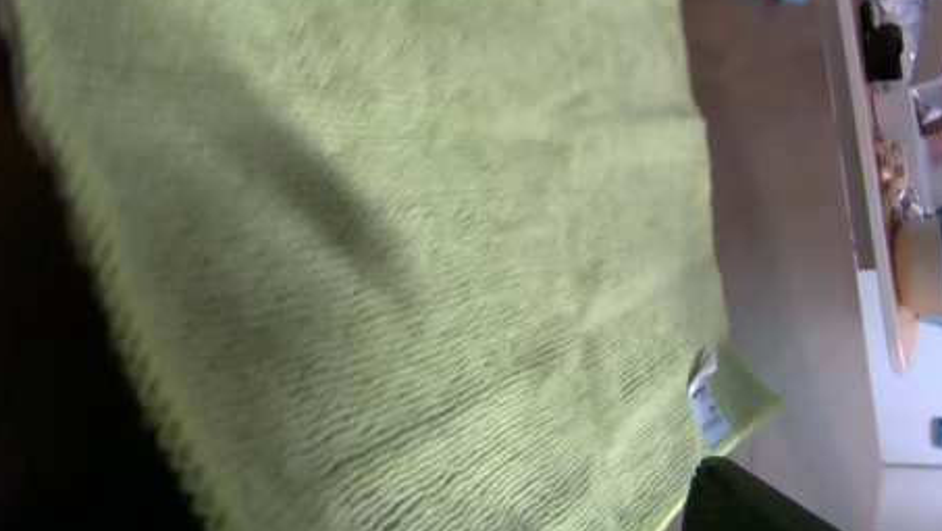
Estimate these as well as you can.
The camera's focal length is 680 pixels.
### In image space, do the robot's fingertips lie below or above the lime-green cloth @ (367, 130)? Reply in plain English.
The robot's fingertips appear below the lime-green cloth @ (367, 130) in the picture.

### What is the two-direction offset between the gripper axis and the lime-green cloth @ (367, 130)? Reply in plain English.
Move the gripper 0.4 inches to the left and 1.3 inches up.

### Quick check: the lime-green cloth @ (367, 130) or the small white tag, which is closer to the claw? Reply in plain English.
The lime-green cloth is the nearer one.

